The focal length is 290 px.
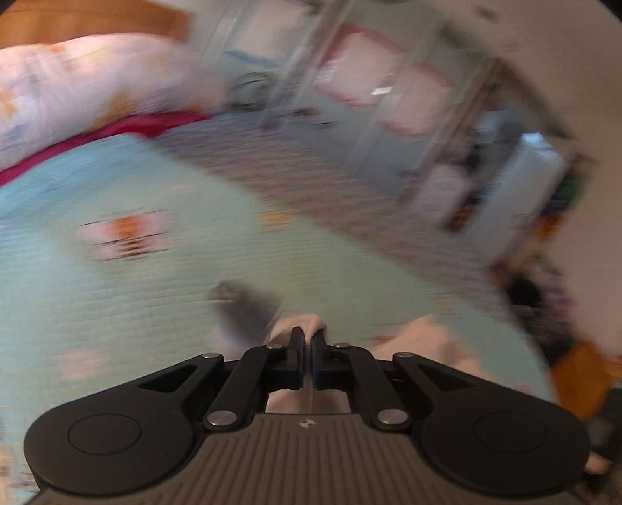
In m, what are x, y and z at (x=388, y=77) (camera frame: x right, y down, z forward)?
(0.631, -1.428, 1.819)

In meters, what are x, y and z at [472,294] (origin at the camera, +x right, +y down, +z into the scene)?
(0.690, 0.123, 1.065)

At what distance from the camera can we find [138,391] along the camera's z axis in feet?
0.205

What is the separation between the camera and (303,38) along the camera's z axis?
66.32 inches

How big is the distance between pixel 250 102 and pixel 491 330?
218.3 centimetres

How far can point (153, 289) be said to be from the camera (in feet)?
1.364

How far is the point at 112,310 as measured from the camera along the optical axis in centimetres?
34.8

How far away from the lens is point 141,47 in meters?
0.585

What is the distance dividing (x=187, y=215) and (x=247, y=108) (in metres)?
1.830

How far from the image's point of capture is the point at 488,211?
280.4cm

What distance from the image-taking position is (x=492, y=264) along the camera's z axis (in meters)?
2.391

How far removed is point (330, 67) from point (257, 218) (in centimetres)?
176.8

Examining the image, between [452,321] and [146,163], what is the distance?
993 millimetres

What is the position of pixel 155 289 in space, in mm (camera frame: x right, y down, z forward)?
(-240, 40, 417)

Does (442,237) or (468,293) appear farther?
(442,237)

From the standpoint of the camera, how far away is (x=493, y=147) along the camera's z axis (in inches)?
91.95

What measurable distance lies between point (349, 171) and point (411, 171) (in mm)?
536

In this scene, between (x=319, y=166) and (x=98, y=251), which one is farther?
(x=319, y=166)

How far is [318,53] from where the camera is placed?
175.1cm

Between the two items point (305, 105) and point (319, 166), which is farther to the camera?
point (305, 105)

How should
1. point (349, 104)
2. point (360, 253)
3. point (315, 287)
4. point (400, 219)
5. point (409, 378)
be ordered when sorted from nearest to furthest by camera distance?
point (409, 378) < point (315, 287) < point (360, 253) < point (400, 219) < point (349, 104)

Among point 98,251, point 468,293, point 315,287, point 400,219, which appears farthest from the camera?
point 400,219

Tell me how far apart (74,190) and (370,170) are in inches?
85.19
